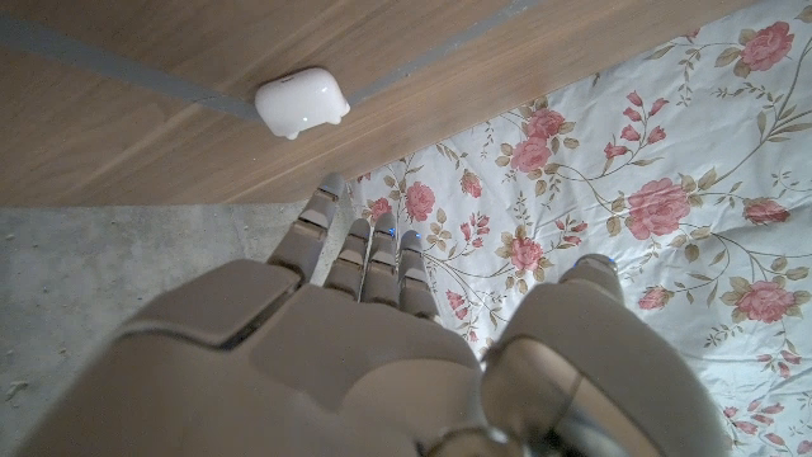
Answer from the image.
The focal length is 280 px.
Please report the distance between the lens and the small white case. Round it.
About 19cm from the camera.
Along whichever side is longest, how long is the small white case? Round it.
Looks like 6cm.
